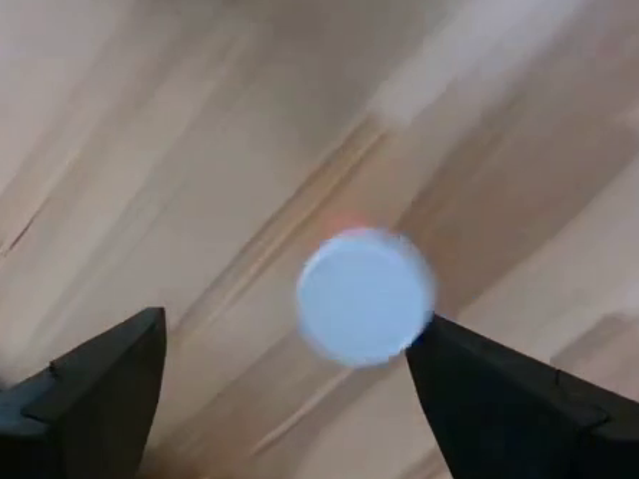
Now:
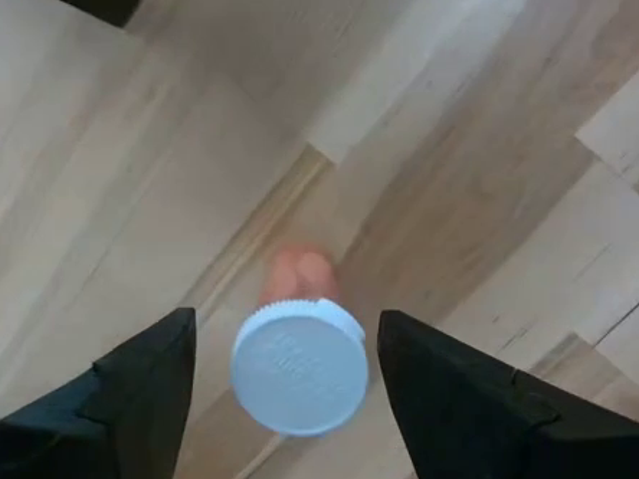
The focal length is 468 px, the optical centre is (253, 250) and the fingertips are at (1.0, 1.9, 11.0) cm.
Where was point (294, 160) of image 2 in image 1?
[359, 123]
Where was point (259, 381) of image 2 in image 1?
[327, 308]
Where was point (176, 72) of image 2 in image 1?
[246, 39]
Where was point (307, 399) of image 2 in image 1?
[375, 319]
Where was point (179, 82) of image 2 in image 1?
[248, 48]
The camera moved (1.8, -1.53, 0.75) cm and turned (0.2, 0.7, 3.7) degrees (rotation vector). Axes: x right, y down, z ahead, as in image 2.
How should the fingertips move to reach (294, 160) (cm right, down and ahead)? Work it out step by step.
In image 1: (359, 123)
Lens distortion: small
Without the rotation = (359, 123) rotated by (-0.2, -0.7, -3.7) degrees = (345, 119)
Shift in x = 345 − 294 = 51 px
Pixels from centre = 345 − 253 = 92 px
Depth = (focal length × move right − pixels from centre × move ahead) ÷ shift = (468 × 1.8 − 92 × 0.75) ÷ 51 = (842.4 − 69) ÷ 51 = 773.4 ÷ 51 = 15.2 cm
Right of the camera = (x − centre x) × depth ÷ focal length = (294 − 253) × 15.2 ÷ 468 = 1.3 cm
Down from the camera = (y − centre y) × depth ÷ focal length = (160 − 250) × 15.2 ÷ 468 = -2.9 cm
Offset = (right, down, depth) − fingertips = (1.3, -2.9, 15.2) − (1.0, 1.9, 11.0) = (0.3, -4.8, 4.2) cm
Is that point where the fingertips would close? no
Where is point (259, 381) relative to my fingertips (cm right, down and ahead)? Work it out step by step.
In image 1: (327, 308)
Lens distortion: small
Without the rotation = (327, 308) rotated by (-0.2, -0.7, -3.7) degrees = (325, 305)
Shift in y = 305 − 381 = -76 px
Pixels from centre = 305 − 250 = 55 px
Depth = (focal length × move down − pixels from centre × move ahead) ÷ shift = (468 × (-1.53) − 55 × 0.75) ÷ (-76) = (-716.04 − 41.25) ÷ (-76) = -757.29 ÷ (-76) = 10.0 cm
Right of the camera = (x − centre x) × depth ÷ focal length = (259 − 253) × 10.0 ÷ 468 = 0.1 cm
Down from the camera = (y − centre y) × depth ÷ focal length = (381 − 250) × 10.0 ÷ 468 = 2.8 cm
Offset = (right, down, depth) − fingertips = (0.1, 2.8, 10.0) − (1.0, 1.9, 11.0) = (-0.9, 0.9, -1.0) cm
Is that point where the fingertips would close? yes
